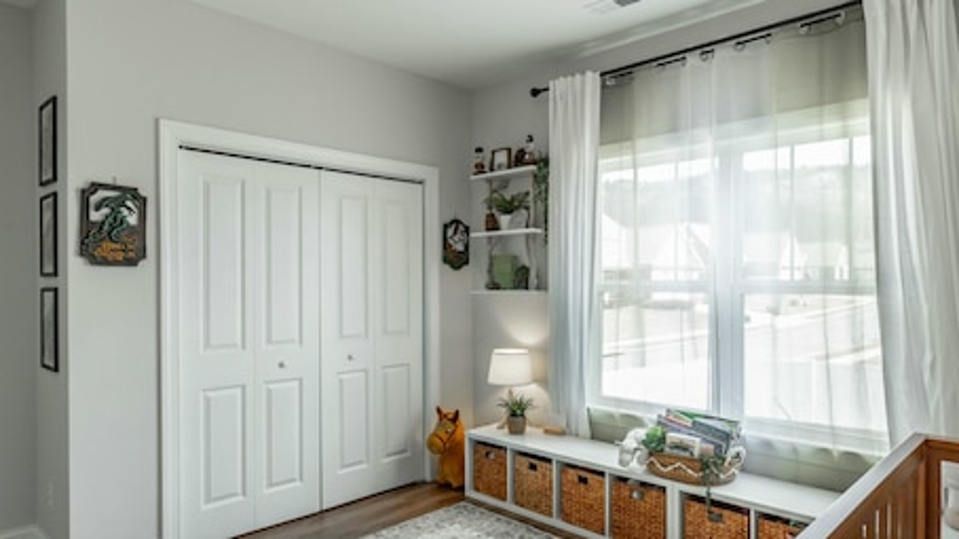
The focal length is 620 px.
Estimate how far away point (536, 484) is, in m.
3.479
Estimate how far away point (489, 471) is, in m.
3.729
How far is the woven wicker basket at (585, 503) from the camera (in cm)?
326.5
